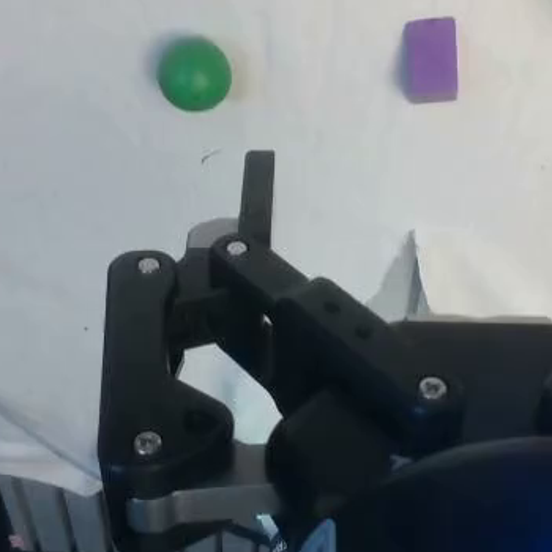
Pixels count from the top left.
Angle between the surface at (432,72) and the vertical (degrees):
49
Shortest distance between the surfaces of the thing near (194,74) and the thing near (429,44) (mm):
102
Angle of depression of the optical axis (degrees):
44
